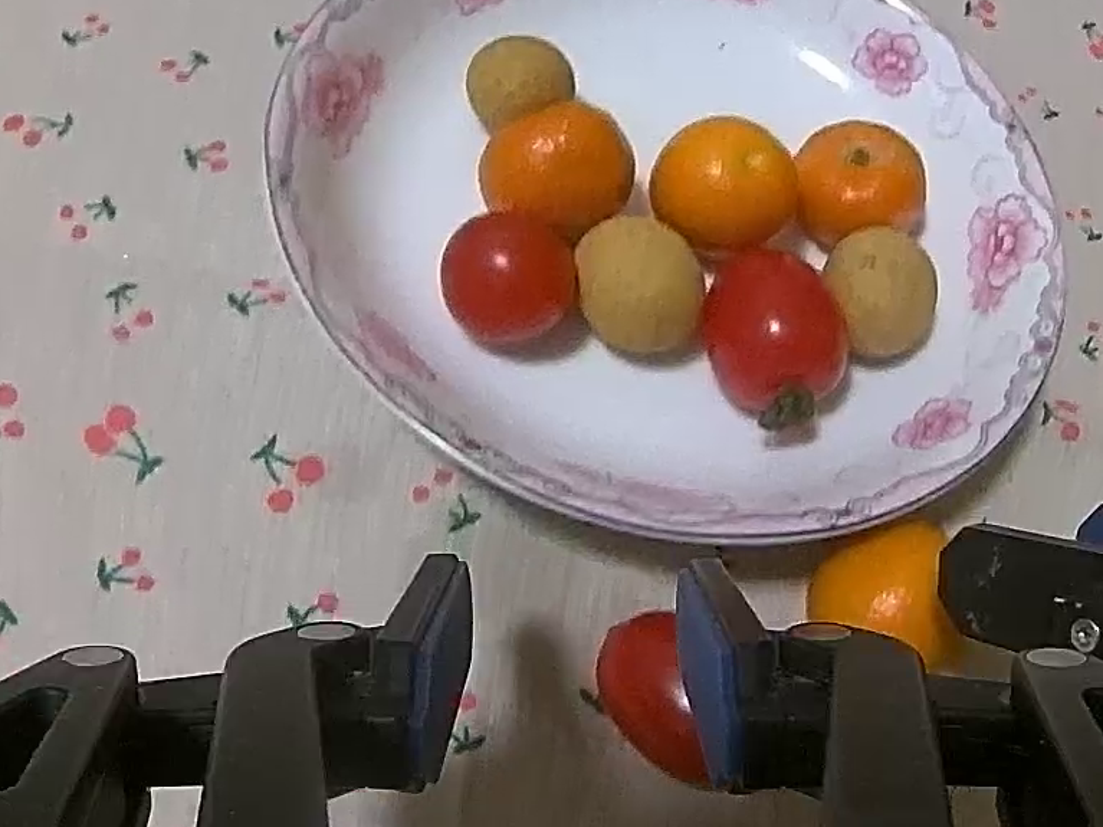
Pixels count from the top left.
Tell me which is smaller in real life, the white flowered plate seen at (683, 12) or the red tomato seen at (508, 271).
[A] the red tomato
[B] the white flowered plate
A
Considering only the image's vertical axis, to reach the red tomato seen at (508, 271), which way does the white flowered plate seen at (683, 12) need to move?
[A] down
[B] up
A
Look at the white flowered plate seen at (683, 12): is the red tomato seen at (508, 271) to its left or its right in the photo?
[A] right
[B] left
B
